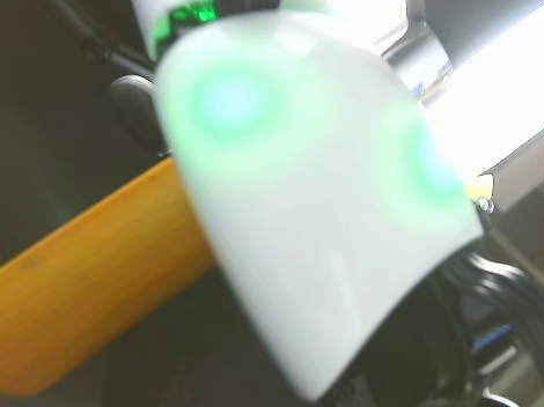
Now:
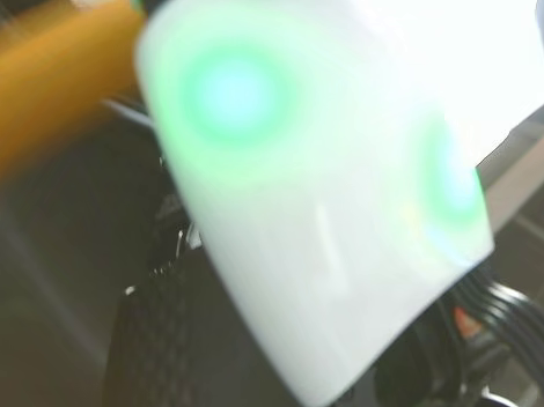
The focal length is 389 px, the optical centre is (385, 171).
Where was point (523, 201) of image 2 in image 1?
out of view
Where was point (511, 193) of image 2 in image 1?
[540, 163]
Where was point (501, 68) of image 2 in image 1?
out of view
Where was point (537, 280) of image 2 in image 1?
out of view
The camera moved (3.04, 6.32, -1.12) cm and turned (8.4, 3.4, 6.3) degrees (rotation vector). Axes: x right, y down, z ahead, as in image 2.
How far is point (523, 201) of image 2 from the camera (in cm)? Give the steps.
In image 1: out of view, so can't triangulate
Depth by eye ≈ 226.6 cm
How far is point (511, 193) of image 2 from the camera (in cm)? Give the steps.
In image 1: (540, 163)
Lens distortion: small
Corrected for the turn = (540, 163) rotated by (-8.4, -3.4, -6.3) degrees = (516, 204)
Disparity in y = 204 - 193 = 11 px
Pixels from centre = 204 - 171 = 33 px
Depth = (focal length * move down - pixels from centre * move ahead) / disparity = (389 * 6.32 - 33 * (-1.12)) / 11 = (2458.48 - (-36.96)) / 11 = 2495.44 / 11 = 226.9 cm
